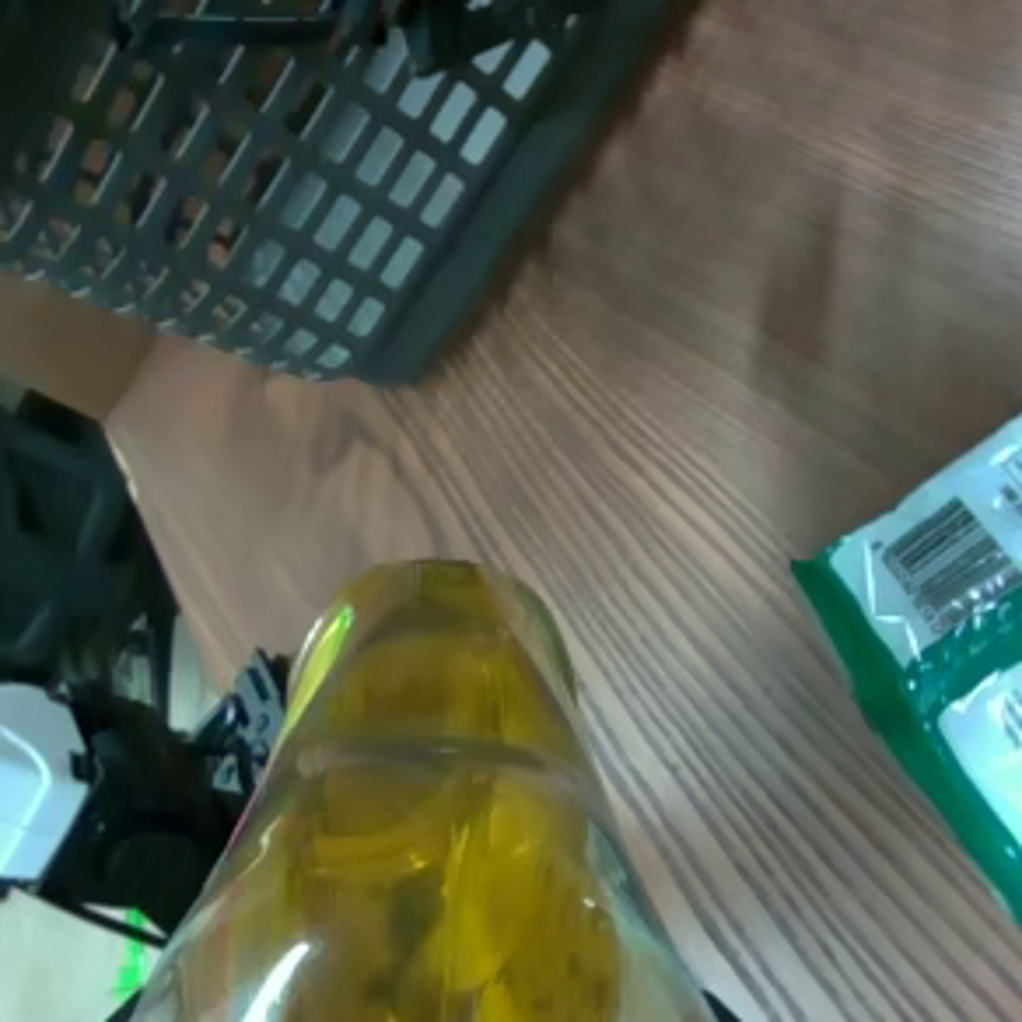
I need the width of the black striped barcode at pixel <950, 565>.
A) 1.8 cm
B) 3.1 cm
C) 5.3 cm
B
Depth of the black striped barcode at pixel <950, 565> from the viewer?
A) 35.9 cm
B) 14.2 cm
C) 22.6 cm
A
